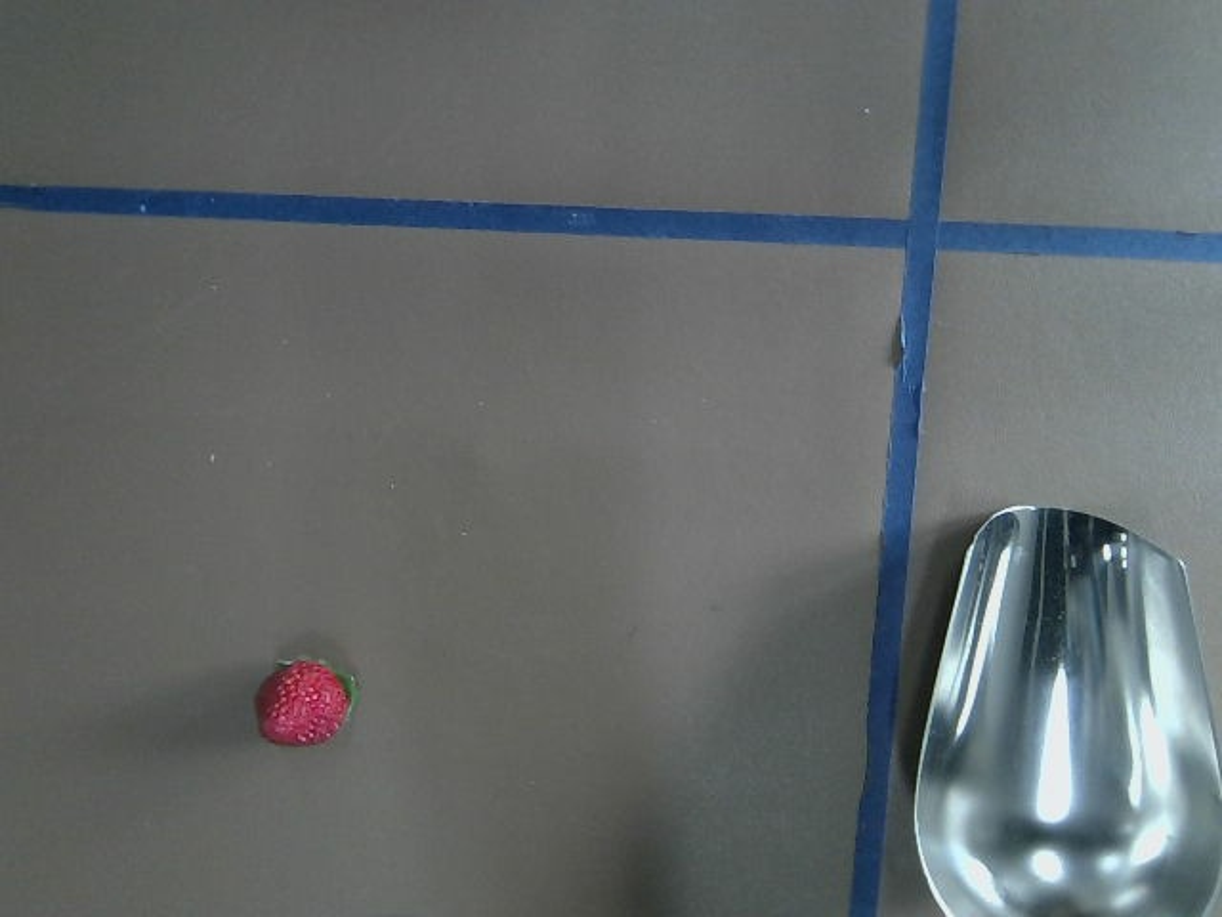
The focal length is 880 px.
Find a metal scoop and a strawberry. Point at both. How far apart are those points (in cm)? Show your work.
Metal scoop: pixel (1072, 788), depth ≈ 29.6 cm
Strawberry: pixel (308, 698), depth ≈ 31.8 cm
Offset in the image plane ≈ 26.5 cm
Depth offset = 31.8 - 29.6 = 2.2 cm
Distance = √(offset in the image plane² + depth offset²) = √(26.5² + 2.2²) = 26.6 cm
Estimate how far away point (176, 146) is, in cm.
33.0
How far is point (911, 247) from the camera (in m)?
0.310
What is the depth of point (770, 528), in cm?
32.1
